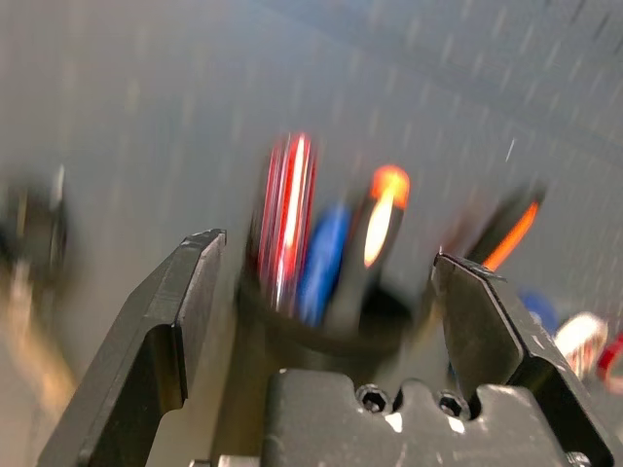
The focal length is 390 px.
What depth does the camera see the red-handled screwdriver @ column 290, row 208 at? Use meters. The red-handled screwdriver @ column 290, row 208 sits about 0.201 meters away.
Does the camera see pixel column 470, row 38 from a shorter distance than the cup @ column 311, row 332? No.
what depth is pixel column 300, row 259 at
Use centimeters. Approximately 20.1 centimeters.
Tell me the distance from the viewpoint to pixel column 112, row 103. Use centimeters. Looks like 16.8 centimeters.
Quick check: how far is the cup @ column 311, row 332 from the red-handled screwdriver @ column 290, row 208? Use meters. approx 0.064 meters
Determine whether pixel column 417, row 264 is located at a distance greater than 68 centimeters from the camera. No.
